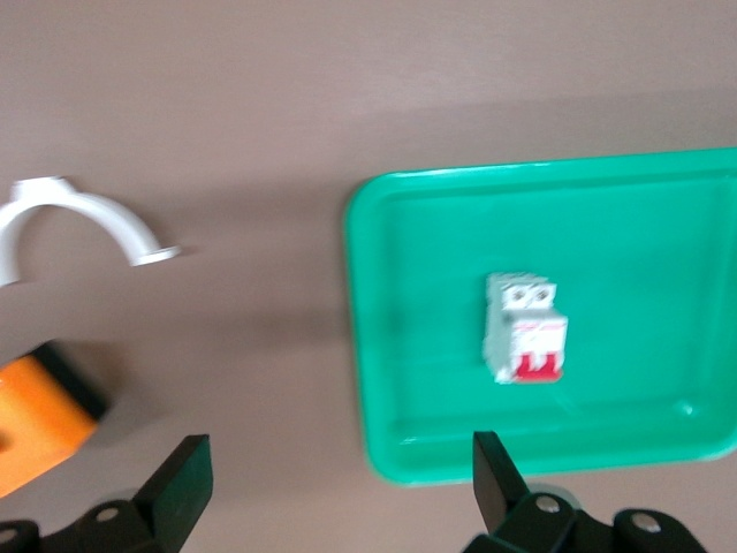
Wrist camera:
how far is the green tray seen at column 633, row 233 in front of gripper along the direction its pointing
[metres]

0.192 m in the pointing direction.

Up or down relative to the camera picture to get the arm pointing at the green tray?

The gripper should go up.

Tell me whether the green tray is left or right of the end effector.

Going by the photo, right.

